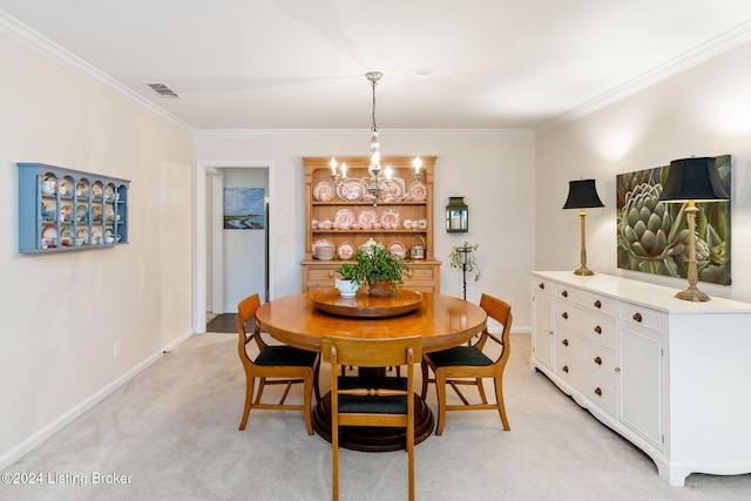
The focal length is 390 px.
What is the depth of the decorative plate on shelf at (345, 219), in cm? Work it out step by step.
Endpoints: (333, 219), (355, 219)
Physical size ≈ 26.3 cm
Size in pixels = 355 − 333 = 22 px
Distance from the camera = focal length × physical size ÷ size in pixels = 390 × 26.3 ÷ 22 = 466.2 cm
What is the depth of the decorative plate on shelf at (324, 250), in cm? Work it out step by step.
Endpoints: (311, 249), (335, 249)
Physical size ≈ 27.7 cm
Size in pixels = 335 − 311 = 24 px
Distance from the camera = focal length × physical size ÷ size in pixels = 390 × 27.7 ÷ 24 = 450.1 cm
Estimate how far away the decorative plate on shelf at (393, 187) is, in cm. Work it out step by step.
Endpoints: (381, 189), (406, 189)
Physical size ≈ 29.6 cm
Size in pixels = 406 − 381 = 25 px
Distance from the camera = focal length × physical size ÷ size in pixels = 390 × 29.6 ÷ 25 = 461.8 cm
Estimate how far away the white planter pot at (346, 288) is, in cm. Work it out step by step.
Endpoints: (335, 286), (360, 286)
Physical size ≈ 17.8 cm
Size in pixels = 360 − 335 = 25 px
Distance from the camera = focal length × physical size ÷ size in pixels = 390 × 17.8 ÷ 25 = 277.7 cm
